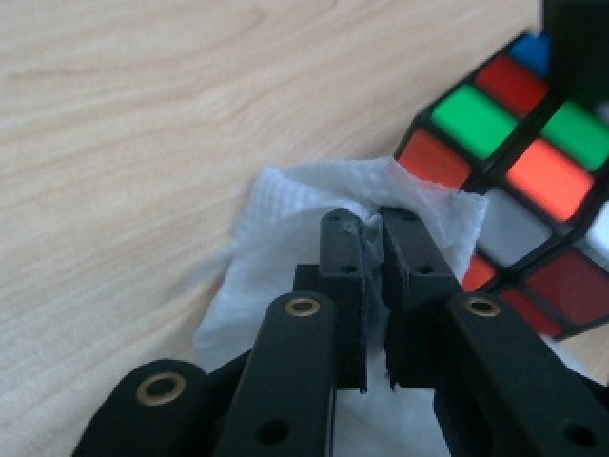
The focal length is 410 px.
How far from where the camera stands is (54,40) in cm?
15.0

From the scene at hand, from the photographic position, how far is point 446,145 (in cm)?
8.1

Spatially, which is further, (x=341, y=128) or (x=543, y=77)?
(x=341, y=128)

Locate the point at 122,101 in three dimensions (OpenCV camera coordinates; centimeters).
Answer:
(-6.1, -4.2, 14.1)

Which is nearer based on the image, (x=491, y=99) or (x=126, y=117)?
(x=491, y=99)

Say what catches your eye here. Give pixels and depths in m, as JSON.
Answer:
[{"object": "puzzle cube", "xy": [554, 179], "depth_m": 0.078}]

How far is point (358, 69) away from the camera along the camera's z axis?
0.172 meters

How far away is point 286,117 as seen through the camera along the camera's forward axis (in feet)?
0.496

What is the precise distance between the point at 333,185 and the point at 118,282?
0.204 feet

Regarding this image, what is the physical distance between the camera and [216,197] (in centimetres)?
12.9

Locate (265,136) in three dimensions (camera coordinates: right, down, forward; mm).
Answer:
(-13, -32, 145)

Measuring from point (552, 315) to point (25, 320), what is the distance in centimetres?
12.4

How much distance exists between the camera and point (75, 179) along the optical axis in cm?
12.4

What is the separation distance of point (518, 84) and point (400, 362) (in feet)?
0.221

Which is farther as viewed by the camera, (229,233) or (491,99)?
(229,233)

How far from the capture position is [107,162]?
0.129 m

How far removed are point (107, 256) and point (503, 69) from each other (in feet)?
0.362

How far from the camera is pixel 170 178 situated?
5.11 inches
